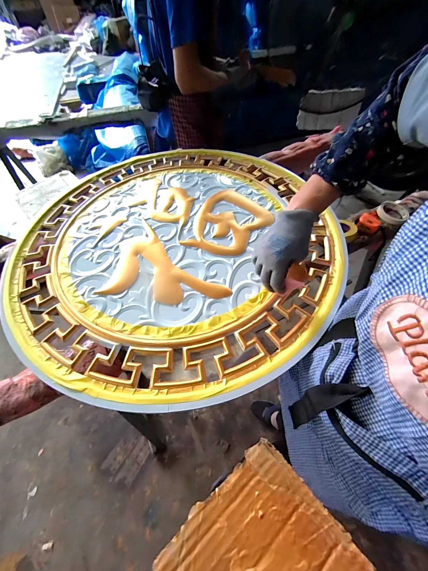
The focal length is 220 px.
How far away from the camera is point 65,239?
582 mm

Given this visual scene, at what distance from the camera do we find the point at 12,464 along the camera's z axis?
1.075 metres

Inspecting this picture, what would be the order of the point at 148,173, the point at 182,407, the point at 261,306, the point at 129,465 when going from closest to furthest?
the point at 182,407 → the point at 261,306 → the point at 148,173 → the point at 129,465

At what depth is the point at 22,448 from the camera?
3.587ft

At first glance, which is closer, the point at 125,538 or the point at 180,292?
the point at 180,292

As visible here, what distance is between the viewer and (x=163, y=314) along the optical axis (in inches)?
17.43

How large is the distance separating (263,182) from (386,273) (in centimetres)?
56.6

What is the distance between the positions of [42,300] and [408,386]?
0.607 meters

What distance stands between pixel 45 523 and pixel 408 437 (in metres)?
1.442

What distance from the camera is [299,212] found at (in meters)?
0.352

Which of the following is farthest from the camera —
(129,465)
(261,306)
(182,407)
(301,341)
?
(129,465)

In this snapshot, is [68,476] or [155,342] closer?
[155,342]

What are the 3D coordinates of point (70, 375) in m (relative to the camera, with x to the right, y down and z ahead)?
(-0.247, 0.153, 0.380)

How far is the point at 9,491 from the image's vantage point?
1047 mm

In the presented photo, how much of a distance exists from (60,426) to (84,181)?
44.80 inches

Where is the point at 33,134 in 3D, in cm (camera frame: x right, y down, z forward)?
(-126.0, -105.3, 150.2)

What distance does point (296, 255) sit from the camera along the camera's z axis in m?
0.375

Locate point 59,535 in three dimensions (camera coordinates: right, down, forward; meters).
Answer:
(-0.650, 1.042, 0.940)

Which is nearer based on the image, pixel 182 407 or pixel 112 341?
pixel 182 407

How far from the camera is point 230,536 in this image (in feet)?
0.746

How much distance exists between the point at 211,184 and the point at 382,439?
0.688m

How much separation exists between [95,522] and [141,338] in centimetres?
113.3

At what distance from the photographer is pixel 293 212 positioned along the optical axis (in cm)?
35.6
